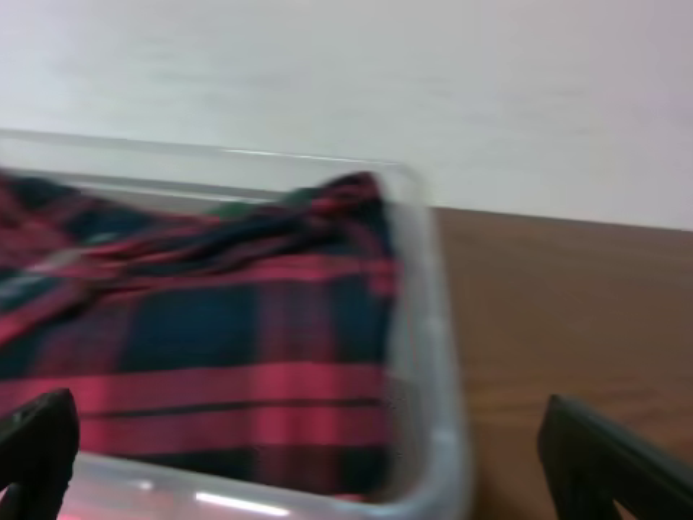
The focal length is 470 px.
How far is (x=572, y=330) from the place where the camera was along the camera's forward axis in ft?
1.362

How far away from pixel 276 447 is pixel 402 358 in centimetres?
7.0

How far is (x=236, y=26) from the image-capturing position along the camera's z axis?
529mm

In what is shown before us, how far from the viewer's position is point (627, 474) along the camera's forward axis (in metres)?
0.074

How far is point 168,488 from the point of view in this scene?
0.415 feet

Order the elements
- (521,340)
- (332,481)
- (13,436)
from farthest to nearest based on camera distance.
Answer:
1. (521,340)
2. (332,481)
3. (13,436)

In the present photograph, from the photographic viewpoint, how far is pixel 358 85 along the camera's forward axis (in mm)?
553

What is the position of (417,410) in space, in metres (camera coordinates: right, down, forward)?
(0.025, 0.054, 0.171)

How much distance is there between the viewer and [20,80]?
0.575 metres

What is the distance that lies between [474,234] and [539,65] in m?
0.197

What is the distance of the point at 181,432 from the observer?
0.151 metres

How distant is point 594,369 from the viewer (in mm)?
376

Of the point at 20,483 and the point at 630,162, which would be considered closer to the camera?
the point at 20,483

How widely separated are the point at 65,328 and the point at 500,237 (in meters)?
0.482

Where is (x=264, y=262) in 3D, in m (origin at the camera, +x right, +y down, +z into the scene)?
(-0.038, 0.001, 0.214)

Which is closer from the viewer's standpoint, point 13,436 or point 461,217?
point 13,436

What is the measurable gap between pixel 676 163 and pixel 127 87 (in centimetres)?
66.7

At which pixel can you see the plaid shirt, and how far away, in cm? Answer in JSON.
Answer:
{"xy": [224, 332], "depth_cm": 17.2}
